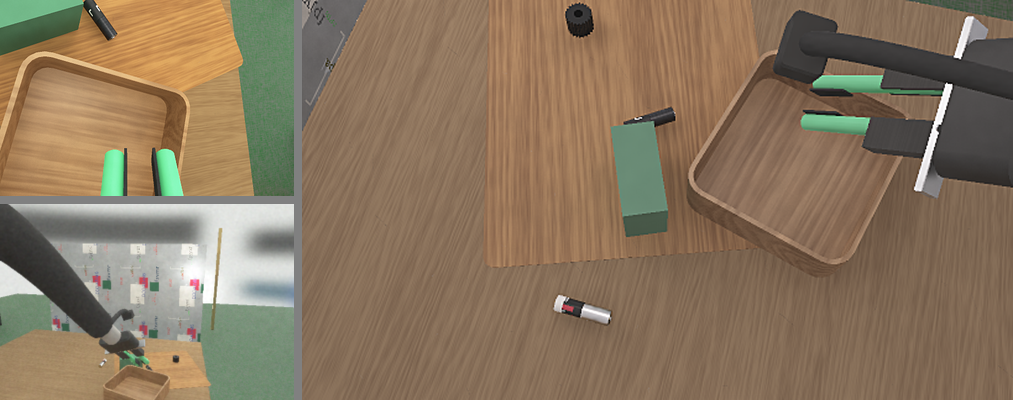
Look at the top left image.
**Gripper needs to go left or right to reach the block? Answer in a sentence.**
Relative to the end effector, the block falls on the left.

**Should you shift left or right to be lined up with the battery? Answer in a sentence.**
Compared with the jaws, the battery is off to the left.

